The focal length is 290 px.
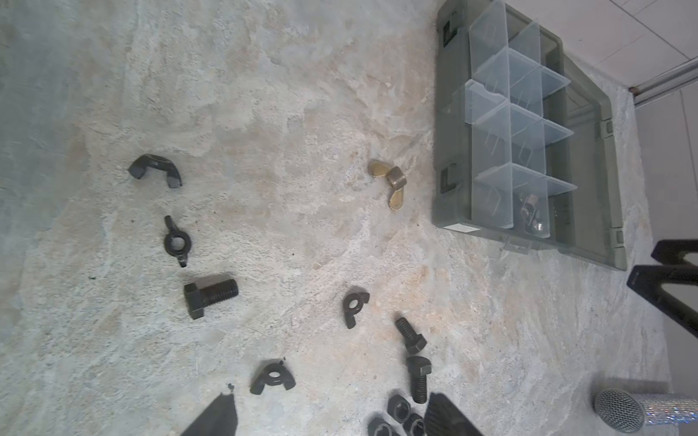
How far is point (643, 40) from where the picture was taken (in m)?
0.590

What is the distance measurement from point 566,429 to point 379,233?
1.214 feet

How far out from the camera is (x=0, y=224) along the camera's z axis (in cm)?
19.0

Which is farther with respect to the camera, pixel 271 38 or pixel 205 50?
pixel 271 38

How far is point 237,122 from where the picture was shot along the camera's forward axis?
281 mm

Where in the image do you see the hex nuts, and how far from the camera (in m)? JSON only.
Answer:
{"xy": [399, 407], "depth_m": 0.289}

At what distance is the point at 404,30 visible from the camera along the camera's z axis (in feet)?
1.334

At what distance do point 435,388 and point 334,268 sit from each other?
0.171 meters

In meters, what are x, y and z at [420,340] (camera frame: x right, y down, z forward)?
(0.073, 0.120, 0.297)

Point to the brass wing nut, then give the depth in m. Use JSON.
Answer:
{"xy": [397, 178], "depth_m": 0.327}

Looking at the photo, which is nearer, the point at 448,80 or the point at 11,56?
the point at 11,56

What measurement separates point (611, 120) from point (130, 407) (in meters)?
0.803

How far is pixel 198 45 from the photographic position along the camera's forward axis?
0.281 metres

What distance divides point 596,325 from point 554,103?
325 millimetres

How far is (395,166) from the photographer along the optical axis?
35.5 cm

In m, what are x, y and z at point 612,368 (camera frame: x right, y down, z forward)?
(0.410, 0.220, 0.461)

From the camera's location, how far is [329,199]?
30.7cm

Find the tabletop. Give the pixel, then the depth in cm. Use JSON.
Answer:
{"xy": [64, 100], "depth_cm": 22.4}

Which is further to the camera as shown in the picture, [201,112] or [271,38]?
[271,38]

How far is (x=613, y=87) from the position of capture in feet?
2.100
